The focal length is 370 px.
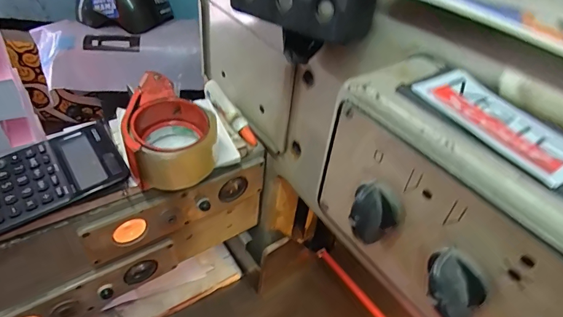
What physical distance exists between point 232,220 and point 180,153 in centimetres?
21.3

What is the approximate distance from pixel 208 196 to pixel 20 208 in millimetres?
196

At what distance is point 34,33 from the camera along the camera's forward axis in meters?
1.053

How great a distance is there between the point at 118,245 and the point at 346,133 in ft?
1.064

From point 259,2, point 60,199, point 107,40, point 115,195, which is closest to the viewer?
point 259,2

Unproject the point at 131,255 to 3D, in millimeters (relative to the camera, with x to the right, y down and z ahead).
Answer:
(-187, 121, 463)

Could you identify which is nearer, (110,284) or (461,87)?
(461,87)

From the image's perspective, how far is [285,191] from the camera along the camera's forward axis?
0.556 m

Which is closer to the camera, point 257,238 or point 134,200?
point 134,200

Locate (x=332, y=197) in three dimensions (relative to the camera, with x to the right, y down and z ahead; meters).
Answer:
(0.039, 0.030, 0.283)

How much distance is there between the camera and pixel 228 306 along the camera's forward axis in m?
0.604

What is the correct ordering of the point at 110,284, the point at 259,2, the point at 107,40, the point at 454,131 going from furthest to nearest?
the point at 107,40 > the point at 110,284 > the point at 259,2 > the point at 454,131

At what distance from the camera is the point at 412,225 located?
8.65 inches

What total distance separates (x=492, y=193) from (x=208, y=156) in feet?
0.934

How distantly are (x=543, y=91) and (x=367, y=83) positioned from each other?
9.2 centimetres

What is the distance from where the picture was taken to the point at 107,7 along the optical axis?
0.932 meters

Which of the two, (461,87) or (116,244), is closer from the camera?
(461,87)

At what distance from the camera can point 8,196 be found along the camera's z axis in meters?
0.353

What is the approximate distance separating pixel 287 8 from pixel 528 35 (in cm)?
16.6

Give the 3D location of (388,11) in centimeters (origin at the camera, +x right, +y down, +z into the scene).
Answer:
(8.1, -11.1, 28.1)

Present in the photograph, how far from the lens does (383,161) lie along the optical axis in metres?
0.222

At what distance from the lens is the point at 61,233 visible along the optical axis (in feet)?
1.258

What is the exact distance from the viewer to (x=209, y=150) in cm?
39.1
